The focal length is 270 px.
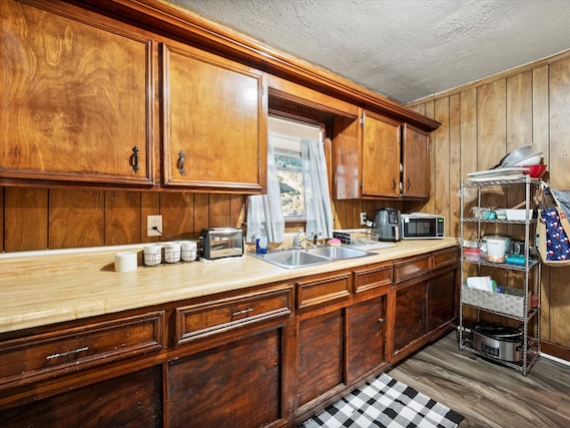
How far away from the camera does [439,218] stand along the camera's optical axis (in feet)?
8.69

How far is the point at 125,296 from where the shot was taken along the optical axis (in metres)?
1.00

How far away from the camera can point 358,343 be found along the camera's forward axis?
176 centimetres

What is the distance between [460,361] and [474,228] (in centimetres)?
125

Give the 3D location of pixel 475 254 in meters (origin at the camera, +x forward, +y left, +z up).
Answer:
(2.30, -1.66, -0.35)

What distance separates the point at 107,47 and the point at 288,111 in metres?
1.31

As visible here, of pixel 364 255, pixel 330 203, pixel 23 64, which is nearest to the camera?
pixel 23 64

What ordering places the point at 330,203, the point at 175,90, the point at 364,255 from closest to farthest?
the point at 175,90, the point at 364,255, the point at 330,203

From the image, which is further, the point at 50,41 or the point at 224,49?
the point at 224,49

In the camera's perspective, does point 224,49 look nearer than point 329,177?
Yes

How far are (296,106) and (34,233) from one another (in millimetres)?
1896

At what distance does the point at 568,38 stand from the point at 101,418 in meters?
3.52

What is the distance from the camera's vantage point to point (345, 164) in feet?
7.90

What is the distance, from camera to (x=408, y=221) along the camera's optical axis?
261cm

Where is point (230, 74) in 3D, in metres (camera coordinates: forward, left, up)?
(1.55, 0.31, 0.81)

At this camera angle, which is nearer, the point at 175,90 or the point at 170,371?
the point at 170,371

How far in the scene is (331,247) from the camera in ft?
7.41

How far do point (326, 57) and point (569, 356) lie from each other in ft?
10.1

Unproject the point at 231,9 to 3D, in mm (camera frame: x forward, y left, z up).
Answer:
(1654, 327, 1265)

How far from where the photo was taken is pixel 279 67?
66.9 inches

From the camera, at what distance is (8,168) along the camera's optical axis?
1054mm

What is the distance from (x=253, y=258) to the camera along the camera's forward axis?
1.76 metres

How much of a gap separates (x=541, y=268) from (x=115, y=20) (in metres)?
3.38
